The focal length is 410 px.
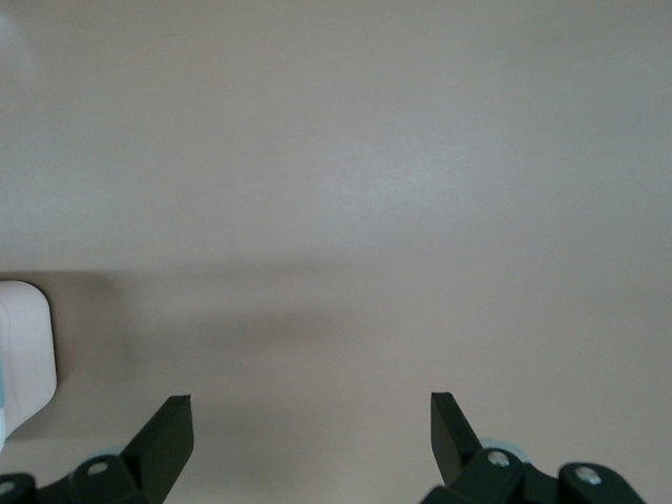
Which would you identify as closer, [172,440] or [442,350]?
[172,440]

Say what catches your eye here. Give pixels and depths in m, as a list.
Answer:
- box [21, 356]: 0.517 m

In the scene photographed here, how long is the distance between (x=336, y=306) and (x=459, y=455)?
487mm

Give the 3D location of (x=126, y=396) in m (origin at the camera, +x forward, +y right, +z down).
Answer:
(0.612, -0.322, 0.217)

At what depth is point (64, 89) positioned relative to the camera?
0.57 m

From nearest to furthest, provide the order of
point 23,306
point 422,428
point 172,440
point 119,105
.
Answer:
point 172,440
point 23,306
point 119,105
point 422,428

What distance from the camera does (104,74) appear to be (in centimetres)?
56.8

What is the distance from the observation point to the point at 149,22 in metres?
0.56

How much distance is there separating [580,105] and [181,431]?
0.65m

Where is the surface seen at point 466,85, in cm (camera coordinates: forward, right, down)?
(57.1, 18.1, -23.8)

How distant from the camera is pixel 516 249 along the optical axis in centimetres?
59.3

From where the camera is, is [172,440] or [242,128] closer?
[172,440]

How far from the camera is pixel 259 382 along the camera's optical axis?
61.1cm

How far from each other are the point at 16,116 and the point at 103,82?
0.440ft

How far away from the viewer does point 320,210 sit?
0.59 meters

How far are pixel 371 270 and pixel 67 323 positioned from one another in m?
0.46

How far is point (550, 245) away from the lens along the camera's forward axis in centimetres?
59.2

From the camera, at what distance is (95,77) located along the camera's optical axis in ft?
1.86
